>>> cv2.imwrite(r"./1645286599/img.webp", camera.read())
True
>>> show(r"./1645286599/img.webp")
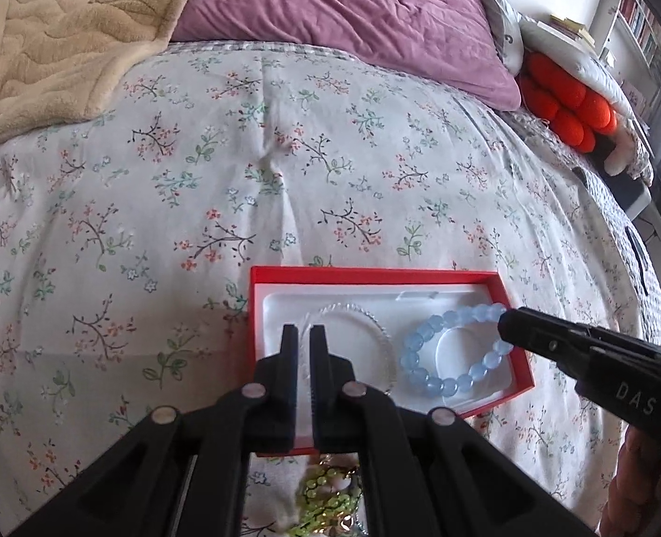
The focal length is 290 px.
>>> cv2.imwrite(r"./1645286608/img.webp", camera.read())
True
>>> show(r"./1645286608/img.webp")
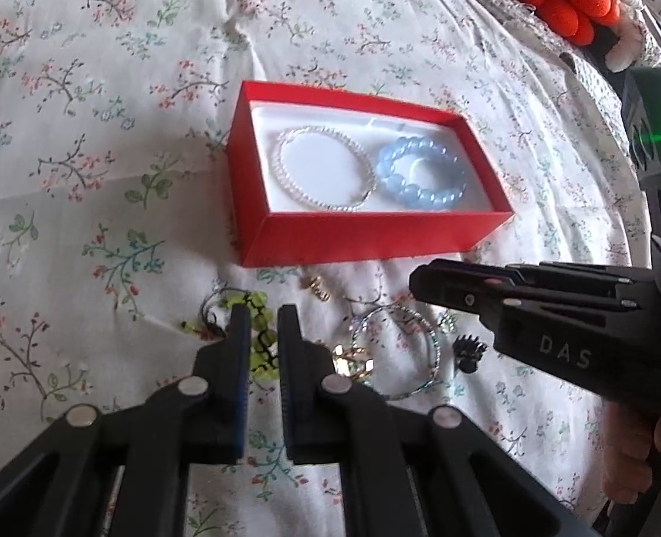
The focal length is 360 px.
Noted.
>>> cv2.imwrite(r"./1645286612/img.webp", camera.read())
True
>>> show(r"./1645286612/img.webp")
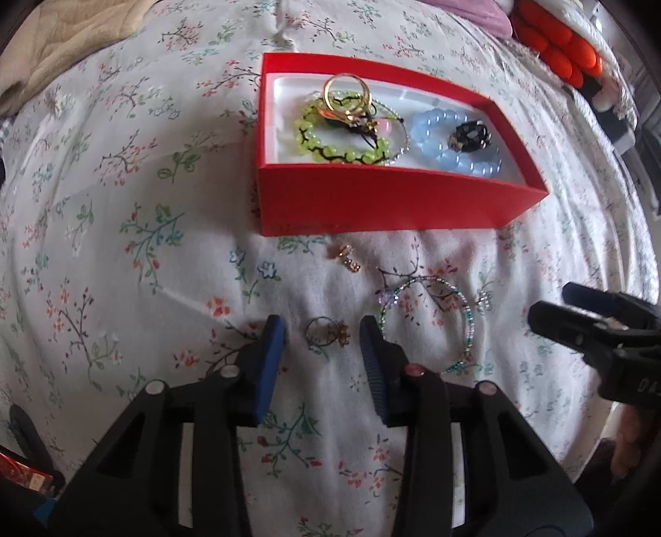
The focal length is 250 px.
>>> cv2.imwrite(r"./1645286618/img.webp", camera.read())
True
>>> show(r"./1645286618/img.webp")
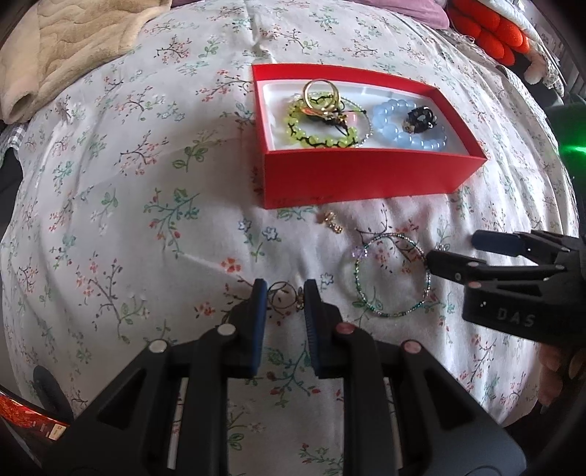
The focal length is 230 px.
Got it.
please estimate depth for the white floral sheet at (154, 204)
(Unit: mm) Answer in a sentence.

The z-distance from the camera to the white floral sheet at (154, 204) is 146 mm.

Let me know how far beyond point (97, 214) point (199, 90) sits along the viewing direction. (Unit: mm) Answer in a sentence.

The depth of point (199, 90) exceeds that of point (97, 214) by 40 mm.

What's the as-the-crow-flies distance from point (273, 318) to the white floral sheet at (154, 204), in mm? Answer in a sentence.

Point (273, 318) and the white floral sheet at (154, 204) sit about 116 mm from each other.

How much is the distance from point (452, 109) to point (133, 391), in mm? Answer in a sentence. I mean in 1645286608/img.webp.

The straight-line distance between point (452, 109) and point (133, 391) is 369 mm.

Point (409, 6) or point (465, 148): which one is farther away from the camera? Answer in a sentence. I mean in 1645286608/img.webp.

Depth comparison of point (409, 6) and point (465, 148): the farther is point (409, 6).

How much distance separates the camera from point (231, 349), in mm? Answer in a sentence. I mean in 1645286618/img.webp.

Looking through the camera, point (231, 349) is about 68 mm away.

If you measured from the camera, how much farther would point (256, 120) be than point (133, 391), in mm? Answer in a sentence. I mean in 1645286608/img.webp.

The distance from the camera to point (256, 120) exceeds that to point (133, 391) by 43 mm.

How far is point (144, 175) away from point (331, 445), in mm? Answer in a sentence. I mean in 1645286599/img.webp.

From point (144, 175) to point (331, 445) it is 261 mm.

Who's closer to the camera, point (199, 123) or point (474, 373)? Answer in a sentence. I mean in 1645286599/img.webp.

Of point (199, 123) and point (474, 373), the lower depth value goes to point (474, 373).

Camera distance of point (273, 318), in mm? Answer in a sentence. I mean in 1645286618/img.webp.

As far as I can tell, point (273, 318) is 126 mm from the camera.

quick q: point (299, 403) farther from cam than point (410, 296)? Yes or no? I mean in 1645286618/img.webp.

No.

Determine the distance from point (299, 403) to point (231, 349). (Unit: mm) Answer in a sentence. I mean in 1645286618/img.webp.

The 3D distance between point (299, 403) and point (231, 349) comes to 77 mm.

